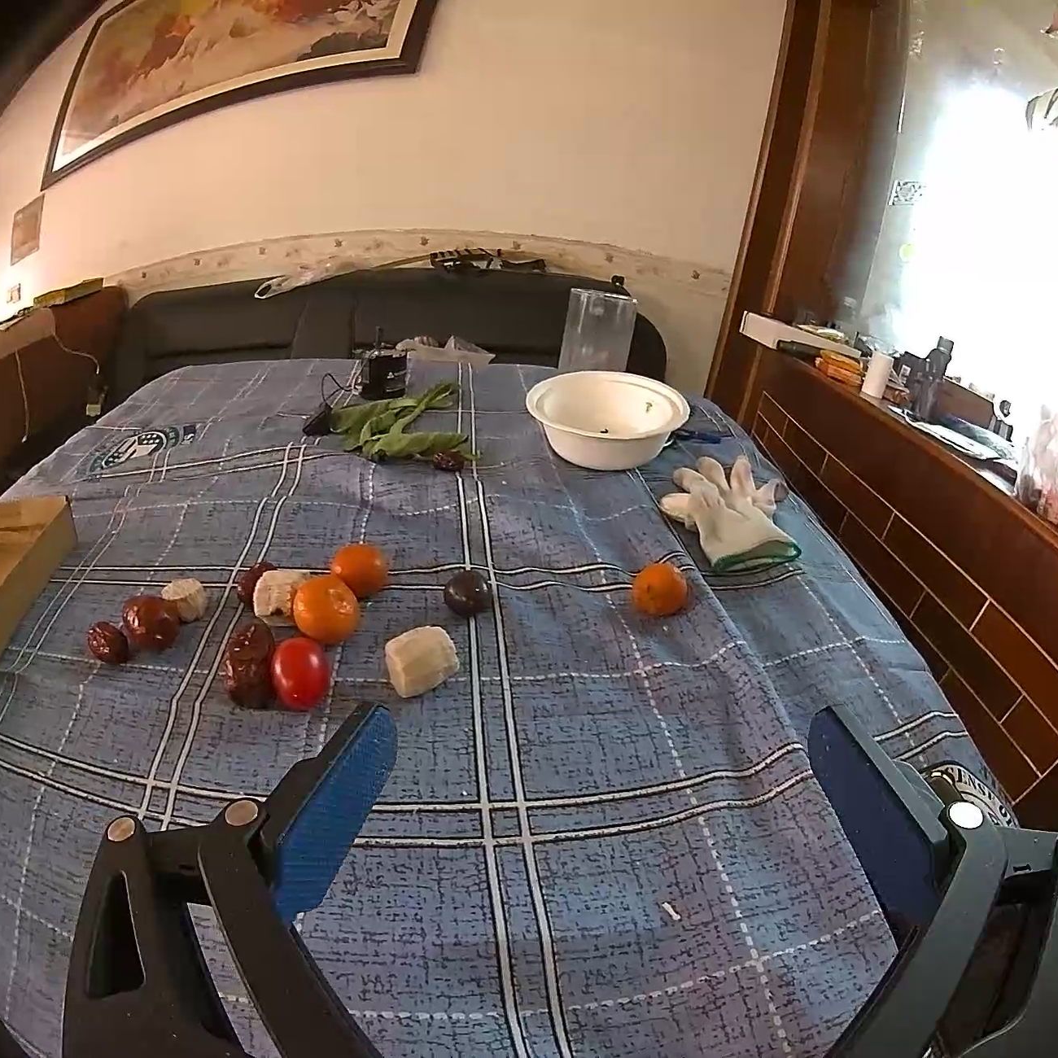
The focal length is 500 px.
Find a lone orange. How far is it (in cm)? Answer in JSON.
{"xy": [659, 589], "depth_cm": 27.6}
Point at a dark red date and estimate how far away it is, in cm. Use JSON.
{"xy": [250, 664], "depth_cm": 17.6}
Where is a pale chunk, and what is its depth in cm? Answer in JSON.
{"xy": [421, 660], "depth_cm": 20.5}
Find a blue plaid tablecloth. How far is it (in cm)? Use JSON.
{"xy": [610, 815], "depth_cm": 18.0}
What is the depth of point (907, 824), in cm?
6.1
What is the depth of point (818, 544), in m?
0.391
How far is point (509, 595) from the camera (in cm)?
28.0
